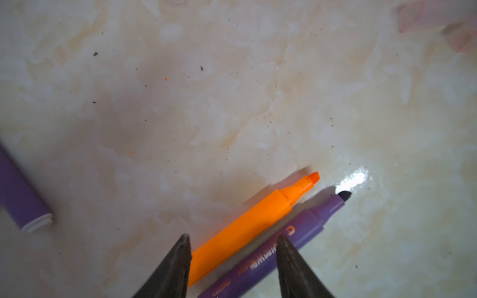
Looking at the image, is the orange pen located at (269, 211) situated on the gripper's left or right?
right
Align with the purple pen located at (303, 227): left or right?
right
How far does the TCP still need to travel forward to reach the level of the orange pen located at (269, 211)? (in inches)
approximately 0.6 in
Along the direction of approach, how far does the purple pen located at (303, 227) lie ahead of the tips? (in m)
approximately 0.009 m
